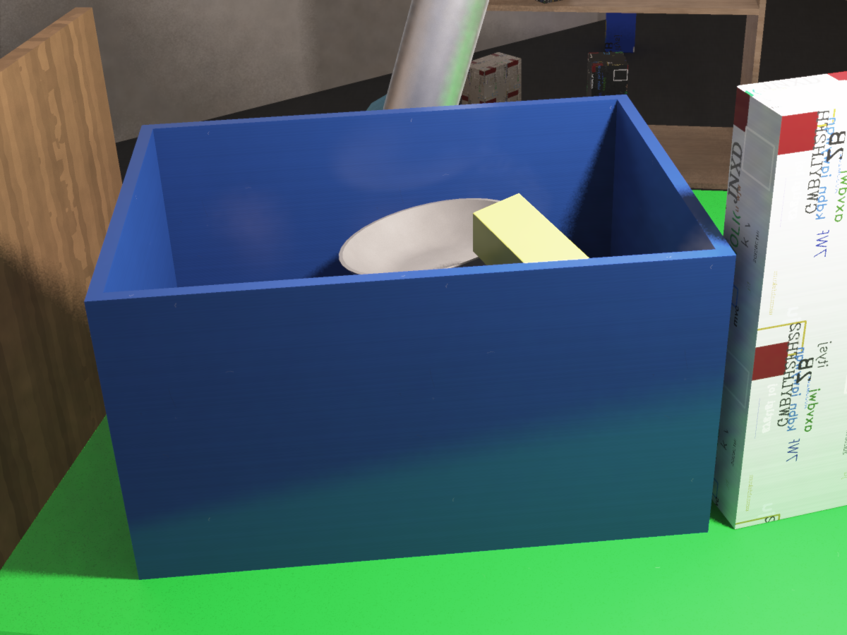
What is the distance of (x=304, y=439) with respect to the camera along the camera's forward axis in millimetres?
801

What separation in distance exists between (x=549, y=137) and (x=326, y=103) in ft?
8.32

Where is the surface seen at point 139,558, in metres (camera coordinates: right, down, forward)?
(-0.194, 0.165, 0.838)

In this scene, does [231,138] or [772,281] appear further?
[231,138]

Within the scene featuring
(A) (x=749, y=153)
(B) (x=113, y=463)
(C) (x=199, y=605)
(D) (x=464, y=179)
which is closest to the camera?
(A) (x=749, y=153)

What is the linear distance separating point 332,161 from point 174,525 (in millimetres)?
343

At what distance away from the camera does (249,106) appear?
3467 mm

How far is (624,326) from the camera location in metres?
0.78

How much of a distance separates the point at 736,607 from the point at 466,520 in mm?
187

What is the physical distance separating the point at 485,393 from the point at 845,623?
0.898 ft

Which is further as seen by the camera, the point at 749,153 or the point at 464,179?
the point at 464,179

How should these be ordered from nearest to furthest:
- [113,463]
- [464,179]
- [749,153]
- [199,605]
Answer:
[749,153] < [199,605] < [113,463] < [464,179]

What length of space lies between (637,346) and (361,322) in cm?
17.9

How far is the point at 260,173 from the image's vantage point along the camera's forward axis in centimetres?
101.7

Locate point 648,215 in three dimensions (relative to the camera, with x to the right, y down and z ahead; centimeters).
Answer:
(17.2, -7.8, 93.5)

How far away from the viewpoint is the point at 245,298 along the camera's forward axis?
0.75m

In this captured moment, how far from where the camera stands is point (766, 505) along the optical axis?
2.843 feet

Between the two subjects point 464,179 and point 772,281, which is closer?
point 772,281

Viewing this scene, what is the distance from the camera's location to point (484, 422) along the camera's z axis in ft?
2.65

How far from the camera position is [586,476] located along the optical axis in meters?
0.83

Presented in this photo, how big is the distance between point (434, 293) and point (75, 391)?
0.78 m

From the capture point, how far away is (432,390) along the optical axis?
790mm

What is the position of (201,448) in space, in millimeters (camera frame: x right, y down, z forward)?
(-144, 85, 797)
